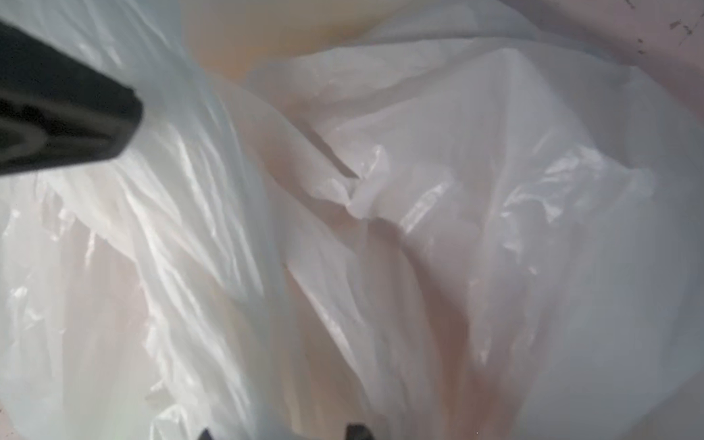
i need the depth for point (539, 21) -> Along the camera's viewing axis, point (539, 21) is 24.1cm out.
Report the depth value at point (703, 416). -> By my estimate, point (703, 416) is 21.1cm from the camera.
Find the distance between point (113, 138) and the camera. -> The distance between the camera and point (113, 138) comes out to 6.8cm.
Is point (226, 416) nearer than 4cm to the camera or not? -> no
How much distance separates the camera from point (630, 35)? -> Point (630, 35) appears at a camera distance of 23.7cm.
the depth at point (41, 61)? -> The depth at point (41, 61) is 5.4cm.
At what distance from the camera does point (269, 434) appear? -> By my estimate, point (269, 434) is 8.8cm from the camera.
